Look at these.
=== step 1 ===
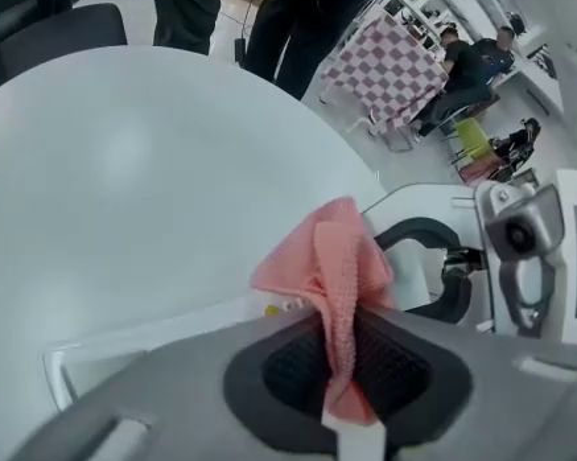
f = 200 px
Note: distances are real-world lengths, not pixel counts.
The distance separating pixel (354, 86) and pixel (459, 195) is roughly 148.2 cm.
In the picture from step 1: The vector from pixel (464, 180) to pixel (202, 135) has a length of 323.3 cm.
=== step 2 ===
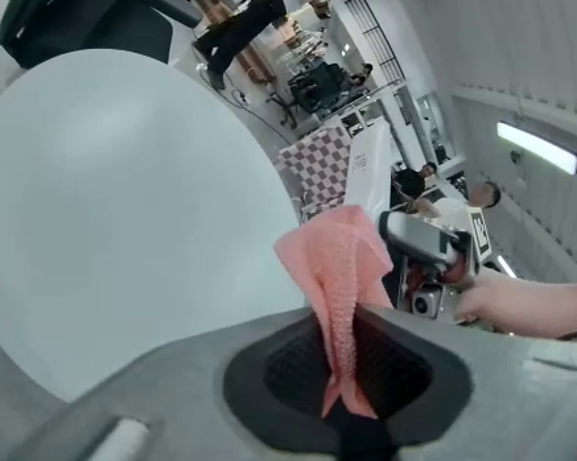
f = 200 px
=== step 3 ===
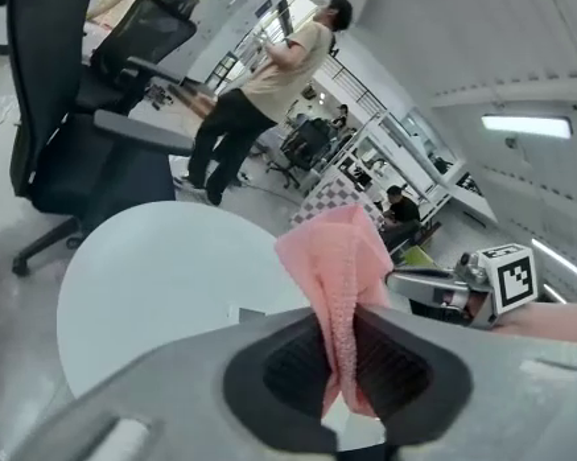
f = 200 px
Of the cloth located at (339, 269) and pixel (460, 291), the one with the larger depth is pixel (460, 291).
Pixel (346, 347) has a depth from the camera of 9.8 cm.
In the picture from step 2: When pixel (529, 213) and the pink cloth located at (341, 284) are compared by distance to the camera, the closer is the pink cloth located at (341, 284).
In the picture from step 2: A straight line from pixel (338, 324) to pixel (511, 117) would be 317.1 cm long.
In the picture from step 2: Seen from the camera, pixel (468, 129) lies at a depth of 225.6 cm.
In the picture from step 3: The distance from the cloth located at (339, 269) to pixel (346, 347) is 4.4 cm.
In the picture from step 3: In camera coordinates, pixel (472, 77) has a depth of 132.2 cm.
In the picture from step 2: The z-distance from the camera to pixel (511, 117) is 121.4 cm.
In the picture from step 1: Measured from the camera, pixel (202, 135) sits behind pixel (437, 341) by 9.4 cm.
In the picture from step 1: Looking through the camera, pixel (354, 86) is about 113.5 cm away.
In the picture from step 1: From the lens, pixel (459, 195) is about 8.7 cm away.
